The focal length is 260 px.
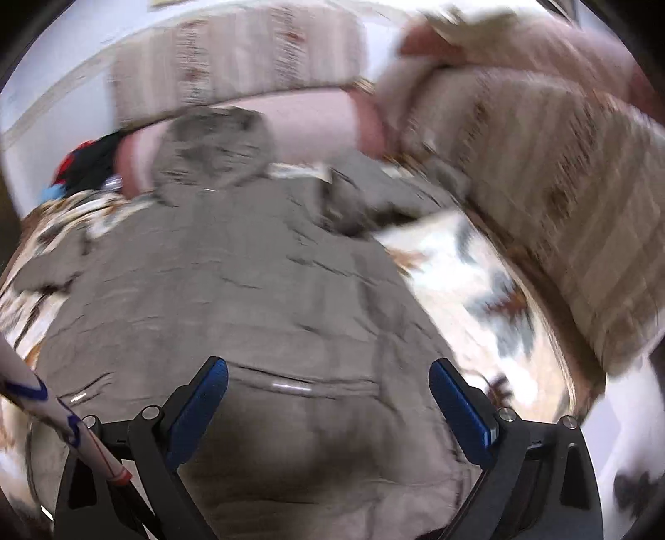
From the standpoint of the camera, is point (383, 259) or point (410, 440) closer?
point (410, 440)

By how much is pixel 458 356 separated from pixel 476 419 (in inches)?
8.01

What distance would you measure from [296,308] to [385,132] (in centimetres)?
64.5

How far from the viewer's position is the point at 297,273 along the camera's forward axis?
0.28 m

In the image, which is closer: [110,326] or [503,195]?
[110,326]

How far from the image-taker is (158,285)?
281 mm

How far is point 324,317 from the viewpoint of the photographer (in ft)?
0.79

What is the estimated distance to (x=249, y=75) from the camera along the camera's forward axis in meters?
0.49

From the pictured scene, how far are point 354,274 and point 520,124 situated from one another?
16.17 inches

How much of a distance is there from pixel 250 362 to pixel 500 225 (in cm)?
46.1

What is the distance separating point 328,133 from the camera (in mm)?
595

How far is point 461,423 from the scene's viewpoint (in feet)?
0.24

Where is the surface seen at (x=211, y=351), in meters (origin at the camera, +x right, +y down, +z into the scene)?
(-0.107, 0.059, 0.210)

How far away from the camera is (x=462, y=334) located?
0.860 ft

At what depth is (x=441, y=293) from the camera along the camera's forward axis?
0.31 metres

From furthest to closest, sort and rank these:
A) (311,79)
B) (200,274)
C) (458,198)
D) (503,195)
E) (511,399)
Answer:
(311,79) > (458,198) > (503,195) > (200,274) > (511,399)

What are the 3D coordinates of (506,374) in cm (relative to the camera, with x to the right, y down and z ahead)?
(20.0, 9.9, 22.6)

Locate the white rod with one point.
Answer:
(62, 420)
